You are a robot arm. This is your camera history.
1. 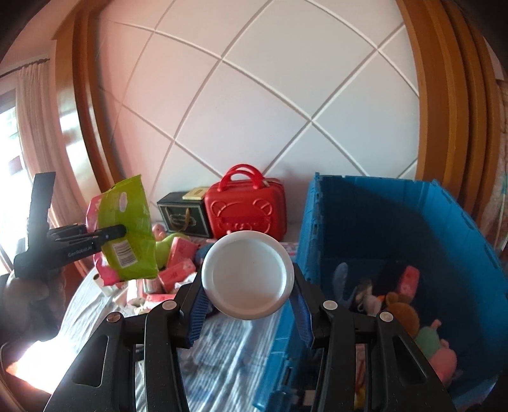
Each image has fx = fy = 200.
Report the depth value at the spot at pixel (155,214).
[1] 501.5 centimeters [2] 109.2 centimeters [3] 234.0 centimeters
2

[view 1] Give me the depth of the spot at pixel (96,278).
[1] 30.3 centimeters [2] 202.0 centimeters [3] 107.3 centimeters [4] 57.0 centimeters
4

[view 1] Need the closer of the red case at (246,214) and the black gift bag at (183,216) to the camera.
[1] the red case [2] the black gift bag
1

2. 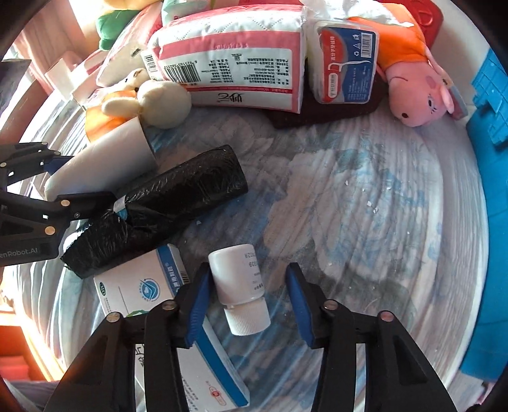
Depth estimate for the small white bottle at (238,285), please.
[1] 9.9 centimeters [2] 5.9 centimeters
1

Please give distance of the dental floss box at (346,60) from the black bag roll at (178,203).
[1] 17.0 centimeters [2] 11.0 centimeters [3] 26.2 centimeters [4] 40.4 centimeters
1

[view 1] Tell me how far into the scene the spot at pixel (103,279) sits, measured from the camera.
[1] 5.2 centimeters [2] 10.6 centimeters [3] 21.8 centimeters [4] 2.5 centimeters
3

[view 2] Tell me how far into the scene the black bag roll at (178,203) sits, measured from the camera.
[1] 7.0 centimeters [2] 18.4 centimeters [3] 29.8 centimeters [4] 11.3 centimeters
4

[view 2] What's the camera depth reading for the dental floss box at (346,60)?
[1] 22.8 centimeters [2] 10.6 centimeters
2

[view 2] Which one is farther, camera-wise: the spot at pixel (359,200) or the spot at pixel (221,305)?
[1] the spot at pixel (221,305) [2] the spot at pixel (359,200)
2

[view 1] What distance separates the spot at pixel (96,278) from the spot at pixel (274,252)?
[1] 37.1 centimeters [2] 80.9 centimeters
2

